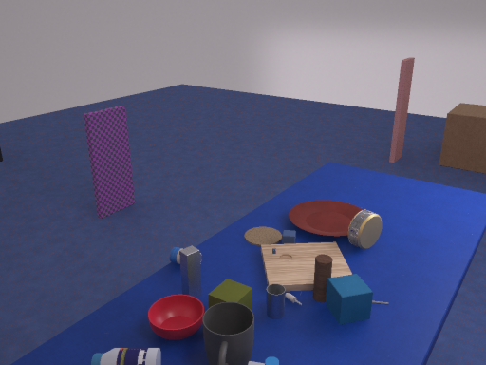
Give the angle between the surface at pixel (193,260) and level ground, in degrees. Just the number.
90
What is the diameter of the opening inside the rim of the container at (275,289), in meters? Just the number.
0.031
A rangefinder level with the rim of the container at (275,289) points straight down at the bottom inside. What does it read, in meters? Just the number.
0.044
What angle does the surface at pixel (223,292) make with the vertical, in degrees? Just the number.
90
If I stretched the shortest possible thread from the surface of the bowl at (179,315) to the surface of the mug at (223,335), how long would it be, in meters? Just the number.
0.027
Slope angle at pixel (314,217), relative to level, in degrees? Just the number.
2
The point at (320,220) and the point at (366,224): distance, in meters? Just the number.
0.175
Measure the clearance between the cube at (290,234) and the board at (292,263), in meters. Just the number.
0.007
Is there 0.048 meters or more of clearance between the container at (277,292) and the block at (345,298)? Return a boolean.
true
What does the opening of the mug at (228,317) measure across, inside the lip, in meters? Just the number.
0.075
